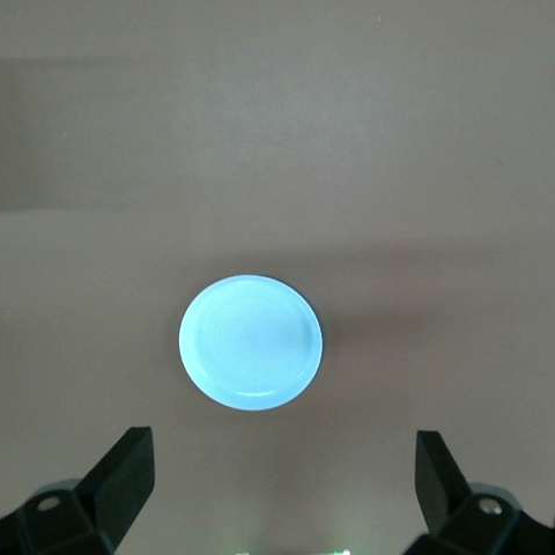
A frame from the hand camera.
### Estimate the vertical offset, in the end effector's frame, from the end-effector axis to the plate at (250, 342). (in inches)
Down 2.9 inches.

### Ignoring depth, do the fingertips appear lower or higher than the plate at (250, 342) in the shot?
Lower.

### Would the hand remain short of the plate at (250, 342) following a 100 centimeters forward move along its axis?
No.

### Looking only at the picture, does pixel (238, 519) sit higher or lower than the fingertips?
Lower.

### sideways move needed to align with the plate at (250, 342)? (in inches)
Left 3.0 inches.

